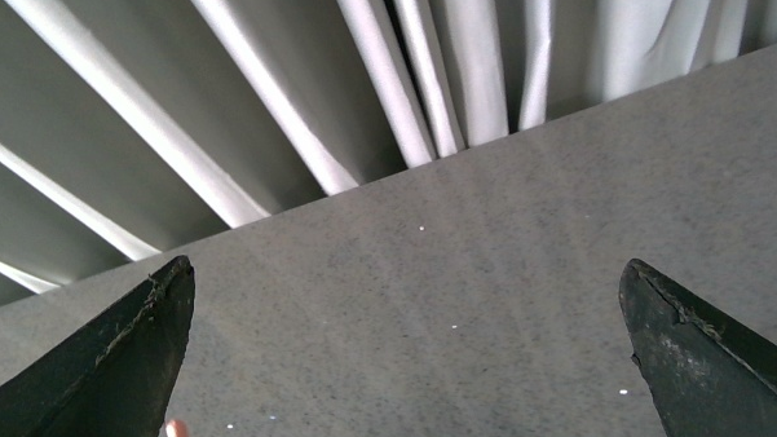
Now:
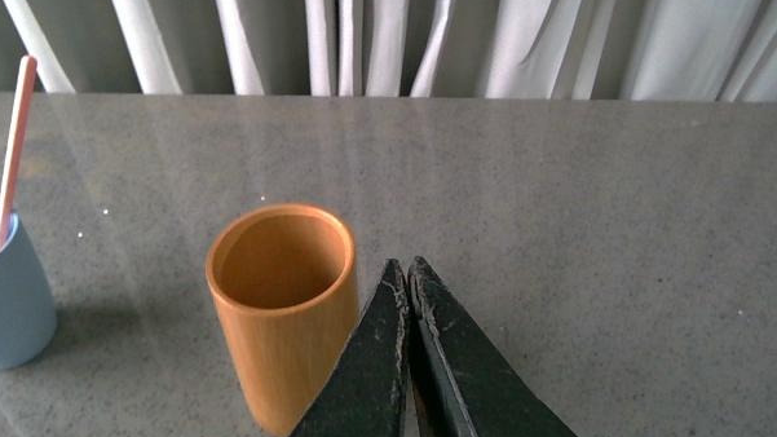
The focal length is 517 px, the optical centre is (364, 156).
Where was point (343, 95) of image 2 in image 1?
[446, 156]
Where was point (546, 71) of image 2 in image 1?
[680, 50]
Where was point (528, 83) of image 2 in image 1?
[659, 68]
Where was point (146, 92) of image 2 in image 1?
[234, 227]
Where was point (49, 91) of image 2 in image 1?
[136, 259]
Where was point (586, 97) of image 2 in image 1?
[732, 56]
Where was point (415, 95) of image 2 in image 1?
[527, 126]
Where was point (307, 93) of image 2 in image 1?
[400, 162]
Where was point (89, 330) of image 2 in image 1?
out of view
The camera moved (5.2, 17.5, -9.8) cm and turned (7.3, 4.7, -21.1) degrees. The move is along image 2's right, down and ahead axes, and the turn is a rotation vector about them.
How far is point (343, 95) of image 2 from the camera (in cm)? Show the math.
Match in image 1: (446, 156)
Lens distortion: small
Corrected for the turn = (446, 156) rotated by (-7.3, -4.7, 21.1) degrees = (387, 242)
Disparity in y = 242 - 95 = 147 px
Pixels from centre = 242 - 156 = 86 px
Depth = (focal length * move down - pixels from centre * move ahead) / disparity = (517 * 17.5 - 86 * (-9.8)) / 147 = (9047.5 - (-842.8)) / 147 = 9890.3 / 147 = 67.3 cm
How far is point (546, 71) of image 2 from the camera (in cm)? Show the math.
Match in image 1: (680, 50)
Lens distortion: small
Corrected for the turn = (680, 50) rotated by (-7.3, -4.7, 21.1) degrees = (628, 226)
Disparity in y = 226 - 71 = 155 px
Pixels from centre = 226 - 156 = 70 px
Depth = (focal length * move down - pixels from centre * move ahead) / disparity = (517 * 17.5 - 70 * (-9.8)) / 155 = (9047.5 - (-686)) / 155 = 9733.5 / 155 = 62.8 cm
